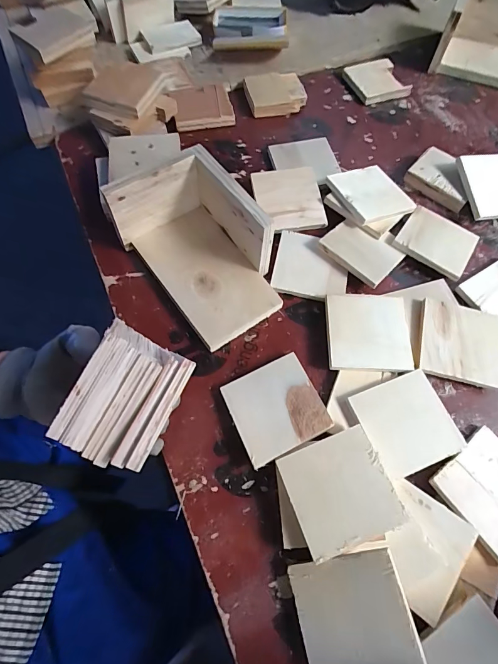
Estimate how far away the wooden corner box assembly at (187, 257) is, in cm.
42.2
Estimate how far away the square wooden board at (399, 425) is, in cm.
38.2
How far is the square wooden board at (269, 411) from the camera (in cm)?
38.1
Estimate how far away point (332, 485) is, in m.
0.334
